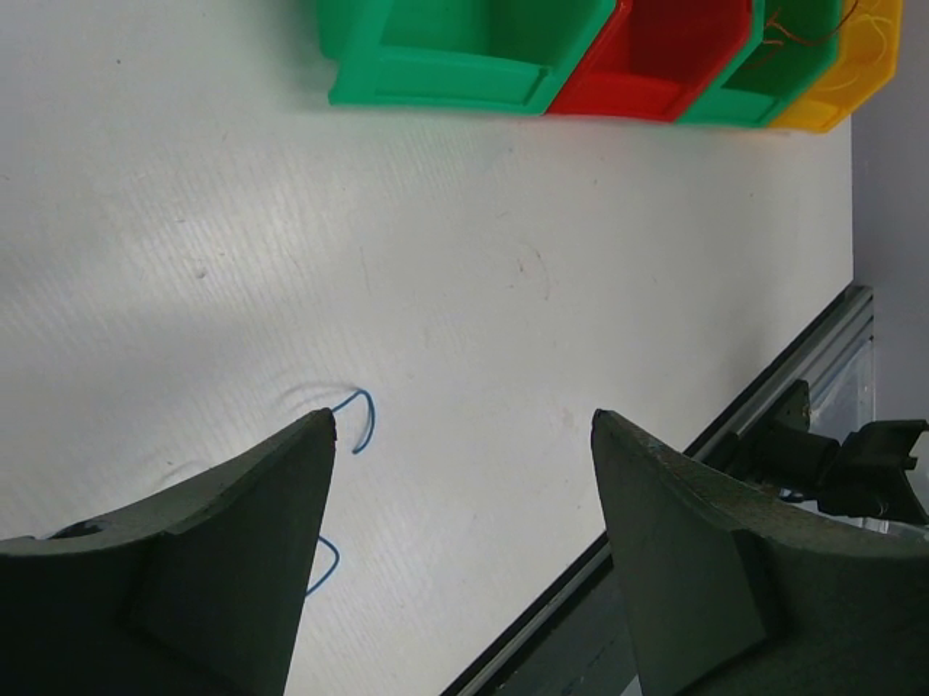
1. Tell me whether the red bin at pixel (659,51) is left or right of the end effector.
right
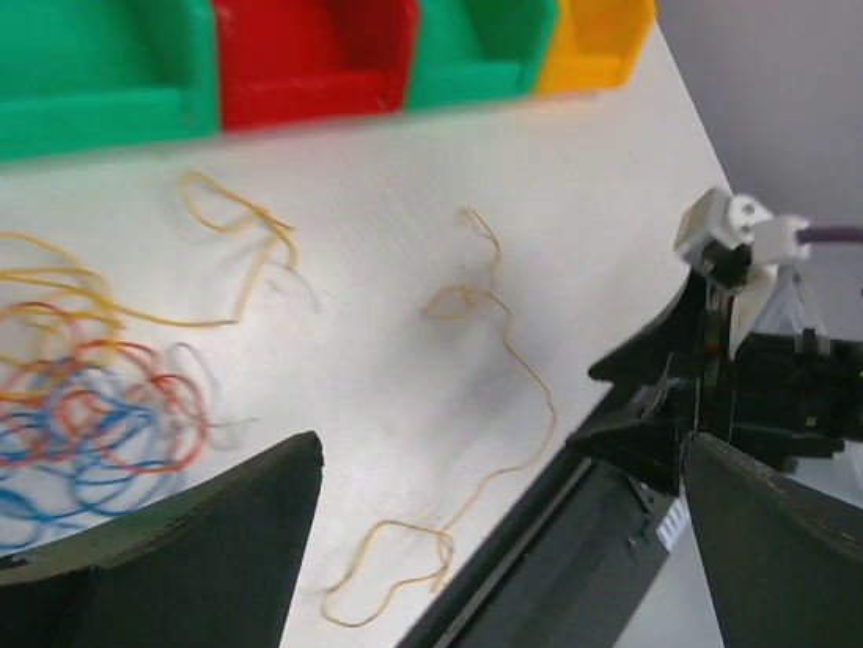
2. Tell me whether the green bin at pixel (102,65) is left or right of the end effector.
left
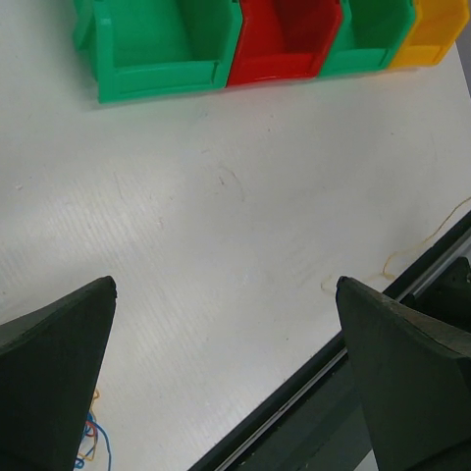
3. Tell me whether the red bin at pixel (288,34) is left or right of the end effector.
right
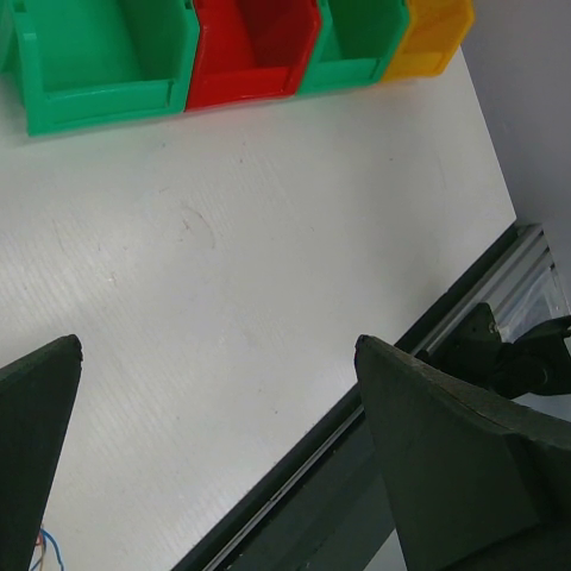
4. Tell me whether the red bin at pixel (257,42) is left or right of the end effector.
right
